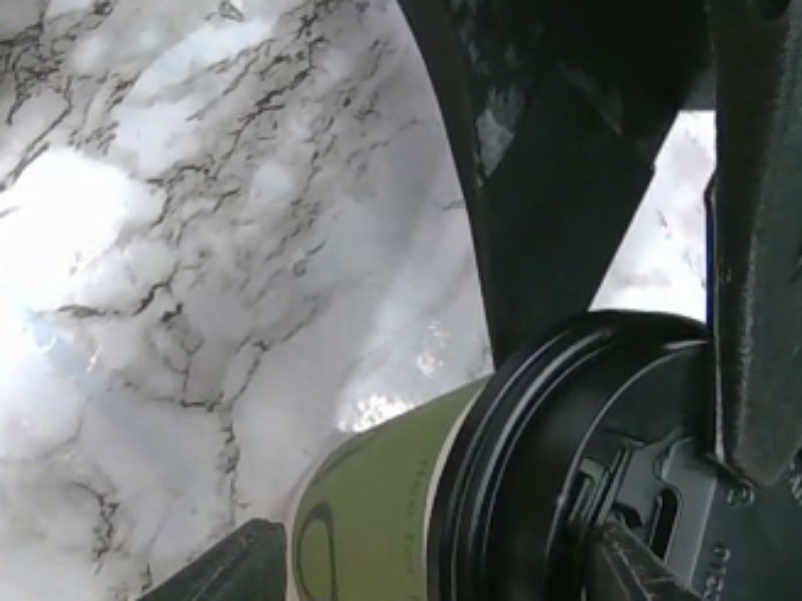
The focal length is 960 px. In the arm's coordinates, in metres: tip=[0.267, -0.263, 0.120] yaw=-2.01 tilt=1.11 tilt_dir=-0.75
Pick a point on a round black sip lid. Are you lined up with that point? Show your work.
Round black sip lid: at (577, 440)
Going straight down, the gripper lands at: (221, 556)
Gap right in the image ≈ 0.021 m
Gap up in the image ≈ 0.016 m
Image right, in the arm's axes = (cos(yaw), sin(yaw)) = (cos(-2.01), sin(-2.01)) = (-0.425, -0.905)
Image up, in the arm's axes = (-sin(yaw), cos(yaw)) = (0.905, -0.425)
Move = gap right × image right + gap up × image up = 0.021 × (-0.425, -0.905) + 0.016 × (0.905, -0.425) = (0.006, -0.026) m
Goal = tip + move = (0.267, -0.263) + (0.006, -0.026) = (0.273, -0.289) m
Length of the move = √(0.006² + (-0.026)²) = 0.027 m
Lined up (within 0.02 m)? 0.027 ≥ 0.02, so no
